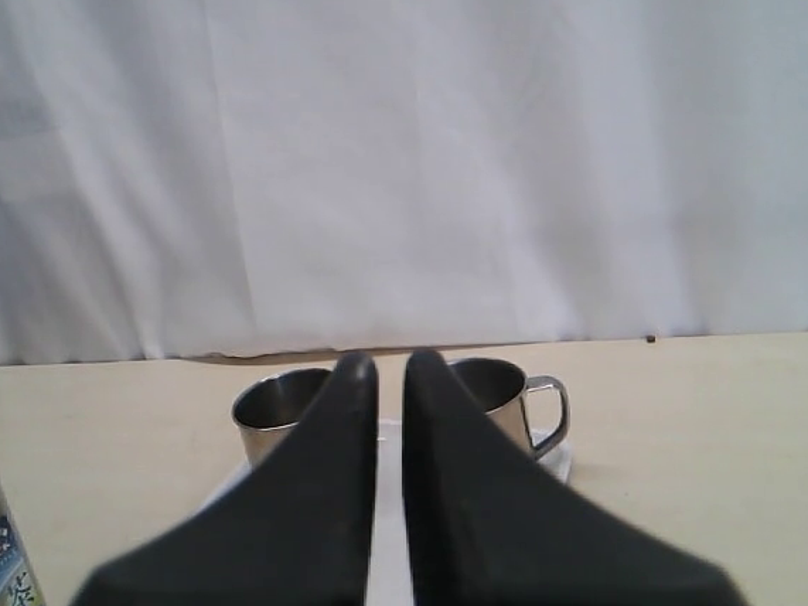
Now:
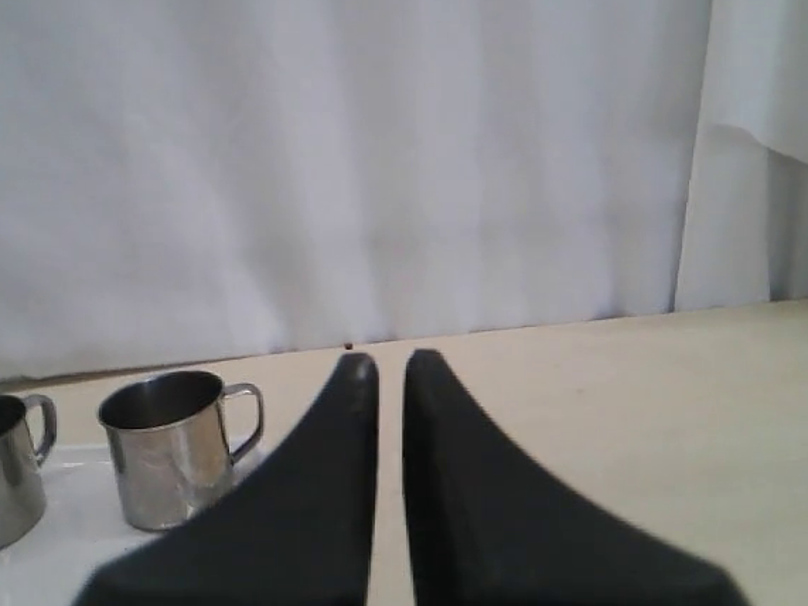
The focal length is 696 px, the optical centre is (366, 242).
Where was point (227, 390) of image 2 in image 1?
[529, 382]
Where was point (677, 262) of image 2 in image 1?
out of view
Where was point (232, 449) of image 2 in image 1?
[535, 443]
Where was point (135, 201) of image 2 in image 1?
[426, 186]
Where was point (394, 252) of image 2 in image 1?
[706, 236]
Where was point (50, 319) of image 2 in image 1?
[350, 297]
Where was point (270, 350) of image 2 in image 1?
[560, 337]
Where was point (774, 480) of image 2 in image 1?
out of view
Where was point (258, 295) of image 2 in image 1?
[547, 280]
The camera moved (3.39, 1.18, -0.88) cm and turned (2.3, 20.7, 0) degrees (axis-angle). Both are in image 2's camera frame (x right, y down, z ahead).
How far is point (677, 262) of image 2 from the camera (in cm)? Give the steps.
In image 1: out of view, so can't triangulate
Estimated depth ≈ 72.3 cm
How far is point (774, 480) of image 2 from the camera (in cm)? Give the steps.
In image 1: out of view, so can't triangulate
Estimated depth ≈ 46.8 cm
